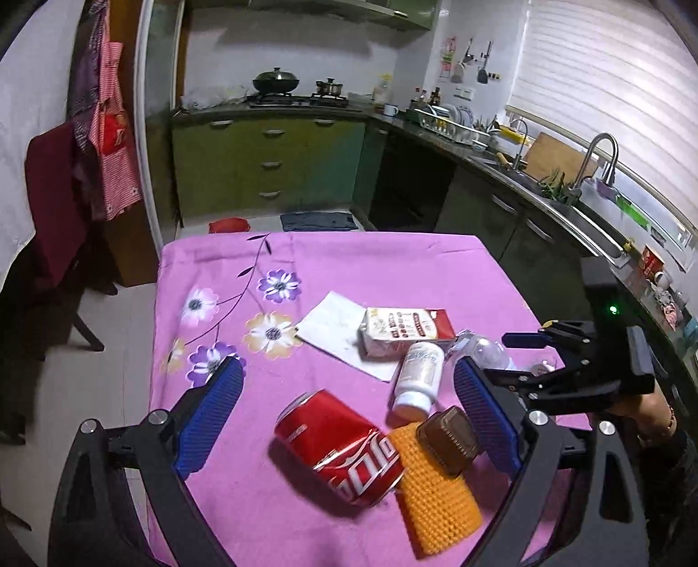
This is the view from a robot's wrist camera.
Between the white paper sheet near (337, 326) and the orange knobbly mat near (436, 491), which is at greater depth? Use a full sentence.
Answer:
From the camera's viewpoint, the farther of the white paper sheet near (337, 326) and the orange knobbly mat near (436, 491) is the white paper sheet.
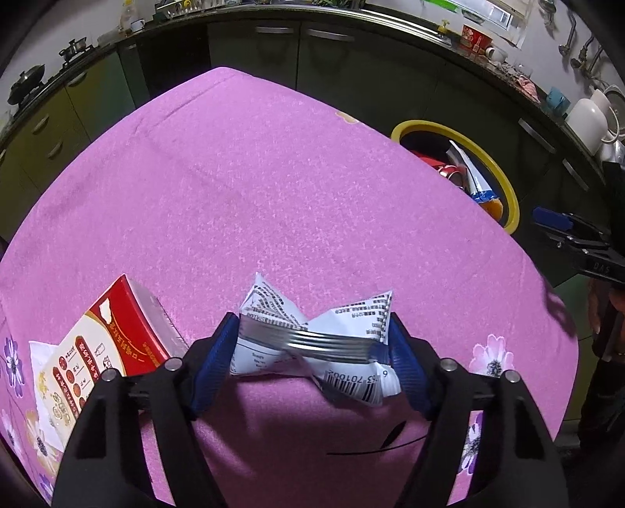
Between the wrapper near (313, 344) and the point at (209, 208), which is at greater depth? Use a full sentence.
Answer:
From the camera's viewpoint, the farther of the wrapper near (313, 344) and the point at (209, 208) is the point at (209, 208).
